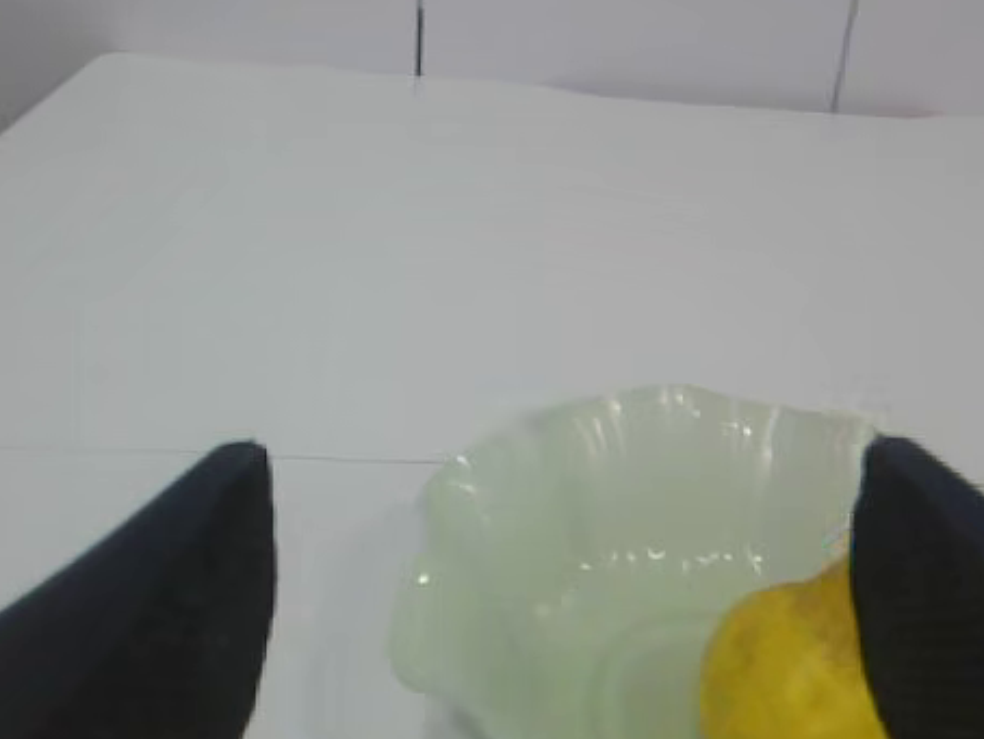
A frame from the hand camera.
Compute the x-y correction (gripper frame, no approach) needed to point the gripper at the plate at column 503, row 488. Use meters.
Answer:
left: 0.017 metres; down: 0.137 metres
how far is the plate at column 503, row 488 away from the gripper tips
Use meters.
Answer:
0.247 metres
